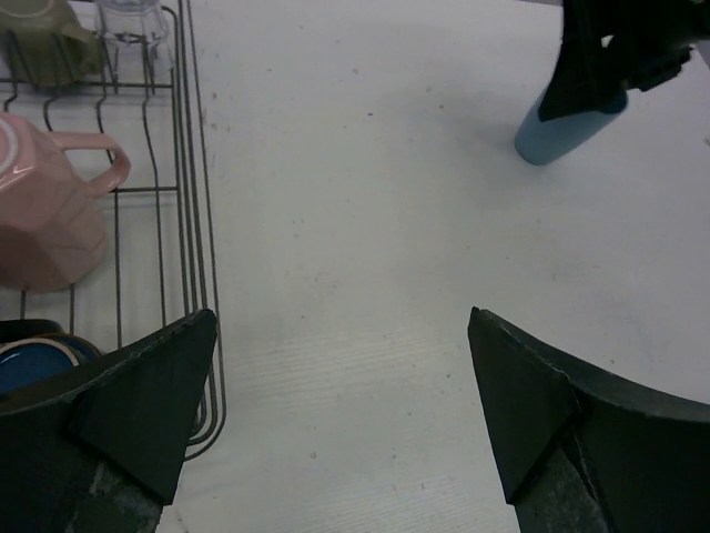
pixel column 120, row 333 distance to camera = 32.2 centimeters
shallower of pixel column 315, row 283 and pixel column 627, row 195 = pixel column 315, row 283
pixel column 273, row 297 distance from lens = 36.6 centimeters
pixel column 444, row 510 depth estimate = 33.8 centimeters
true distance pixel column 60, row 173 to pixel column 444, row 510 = 35.2 centimeters
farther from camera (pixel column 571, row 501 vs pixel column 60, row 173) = pixel column 60, row 173
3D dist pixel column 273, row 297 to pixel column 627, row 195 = 45.4 centimeters
